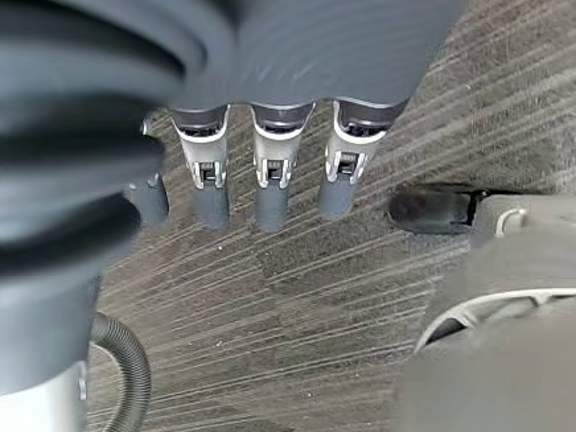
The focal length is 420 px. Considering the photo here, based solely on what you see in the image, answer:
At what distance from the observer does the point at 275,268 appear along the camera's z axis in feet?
2.152

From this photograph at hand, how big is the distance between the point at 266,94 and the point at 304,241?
0.543m

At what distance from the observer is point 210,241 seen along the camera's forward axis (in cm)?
69.8

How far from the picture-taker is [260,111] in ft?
0.458

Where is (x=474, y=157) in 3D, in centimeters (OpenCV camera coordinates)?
(22.4, -6.7, 55.6)

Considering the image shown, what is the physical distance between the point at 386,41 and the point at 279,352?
619 mm

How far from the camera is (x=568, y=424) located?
117 millimetres

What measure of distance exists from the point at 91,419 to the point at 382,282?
68.4 cm

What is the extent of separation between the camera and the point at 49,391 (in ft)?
0.202

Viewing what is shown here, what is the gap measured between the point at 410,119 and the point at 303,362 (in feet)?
1.243

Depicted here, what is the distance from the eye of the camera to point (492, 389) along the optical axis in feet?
0.480

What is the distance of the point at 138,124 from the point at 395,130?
1.817 ft

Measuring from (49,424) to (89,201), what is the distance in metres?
0.041

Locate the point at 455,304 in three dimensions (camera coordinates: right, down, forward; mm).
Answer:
(76, 41, 198)

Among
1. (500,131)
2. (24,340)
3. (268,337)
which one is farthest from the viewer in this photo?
(268,337)

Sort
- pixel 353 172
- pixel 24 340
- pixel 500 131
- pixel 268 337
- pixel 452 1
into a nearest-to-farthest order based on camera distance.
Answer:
pixel 24 340 < pixel 452 1 < pixel 353 172 < pixel 500 131 < pixel 268 337

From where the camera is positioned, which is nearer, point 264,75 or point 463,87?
point 264,75

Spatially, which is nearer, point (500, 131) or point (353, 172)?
point (353, 172)

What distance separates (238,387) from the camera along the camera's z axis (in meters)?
0.685

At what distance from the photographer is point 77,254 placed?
58 millimetres

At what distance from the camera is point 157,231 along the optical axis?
0.740 meters

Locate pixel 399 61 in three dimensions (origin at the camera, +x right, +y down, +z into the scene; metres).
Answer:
(0.024, -0.033, 0.101)

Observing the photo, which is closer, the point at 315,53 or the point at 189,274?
the point at 315,53
